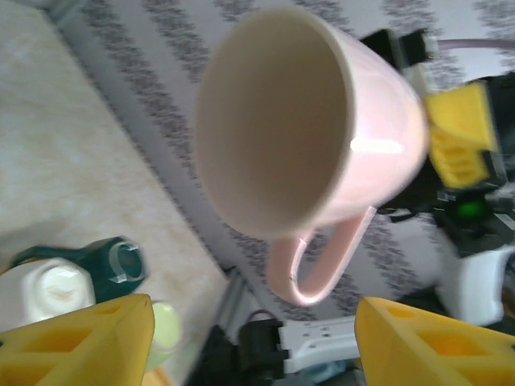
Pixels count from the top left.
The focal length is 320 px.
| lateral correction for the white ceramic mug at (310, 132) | right |
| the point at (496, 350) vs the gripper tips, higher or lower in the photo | lower |
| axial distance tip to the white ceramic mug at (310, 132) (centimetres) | 7.4 |
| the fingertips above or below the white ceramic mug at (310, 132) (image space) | below |
